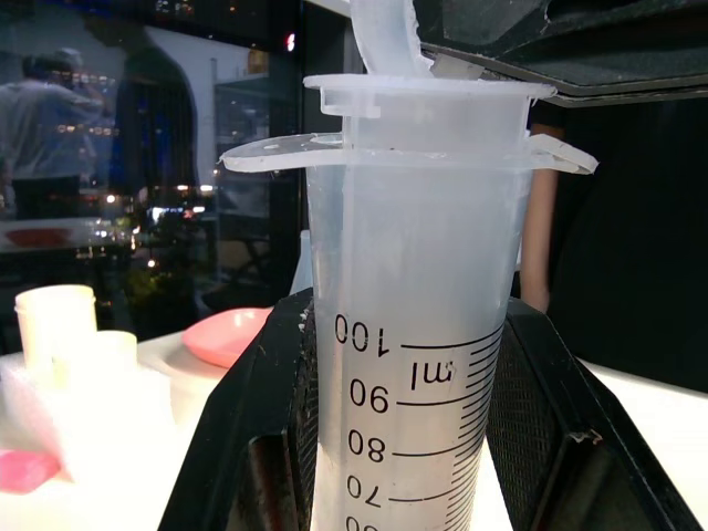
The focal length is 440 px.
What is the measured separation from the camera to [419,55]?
2.53 inches

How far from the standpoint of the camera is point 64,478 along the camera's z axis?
328 millimetres

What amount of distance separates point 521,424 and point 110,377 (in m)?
0.352

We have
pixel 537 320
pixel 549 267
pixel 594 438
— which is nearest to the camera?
pixel 594 438

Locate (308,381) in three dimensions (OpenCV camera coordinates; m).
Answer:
(-0.008, 0.019, 0.075)

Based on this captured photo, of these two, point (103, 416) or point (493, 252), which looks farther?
point (103, 416)

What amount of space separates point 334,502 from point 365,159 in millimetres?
65

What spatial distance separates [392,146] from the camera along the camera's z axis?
2.55 inches

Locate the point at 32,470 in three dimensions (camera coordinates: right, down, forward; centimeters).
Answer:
(-24.1, 15.3, 32.6)

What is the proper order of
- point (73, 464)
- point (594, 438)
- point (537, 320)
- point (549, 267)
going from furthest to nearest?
point (549, 267) > point (73, 464) > point (537, 320) > point (594, 438)

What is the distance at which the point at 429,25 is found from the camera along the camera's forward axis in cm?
6.3

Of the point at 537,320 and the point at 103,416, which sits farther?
the point at 103,416

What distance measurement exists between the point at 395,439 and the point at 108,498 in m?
0.325

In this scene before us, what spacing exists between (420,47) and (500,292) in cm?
4.0

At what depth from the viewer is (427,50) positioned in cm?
6.4

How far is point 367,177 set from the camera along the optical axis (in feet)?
0.218

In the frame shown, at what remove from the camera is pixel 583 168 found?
0.077 meters

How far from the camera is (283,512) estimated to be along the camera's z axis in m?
0.064

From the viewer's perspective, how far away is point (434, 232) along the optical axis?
0.066m

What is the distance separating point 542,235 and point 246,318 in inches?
19.19

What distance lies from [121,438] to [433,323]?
361mm

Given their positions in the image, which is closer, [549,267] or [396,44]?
[396,44]

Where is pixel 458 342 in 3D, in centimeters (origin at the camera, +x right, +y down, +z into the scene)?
(1.7, 1.2, 7.0)
